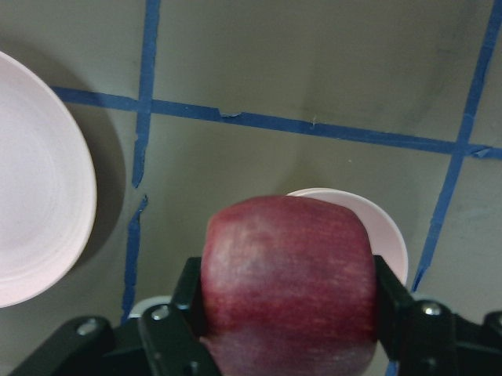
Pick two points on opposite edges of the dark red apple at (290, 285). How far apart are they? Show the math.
Real span ~ 6.1 cm
Edges: (201, 285), (375, 285)
Span in the image = 375 - 201 = 174 px
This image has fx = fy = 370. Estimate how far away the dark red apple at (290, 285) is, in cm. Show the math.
Depth = focal length * real span / span in the image = 370 * 6.1 / 174 = 13.0 cm
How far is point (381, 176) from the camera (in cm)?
28.8
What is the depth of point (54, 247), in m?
0.280
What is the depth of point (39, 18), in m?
0.249
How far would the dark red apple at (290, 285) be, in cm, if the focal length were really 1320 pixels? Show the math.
Depth = focal length * real span / span in the image = 1320 * 6.1 / 174 = 46.3 cm
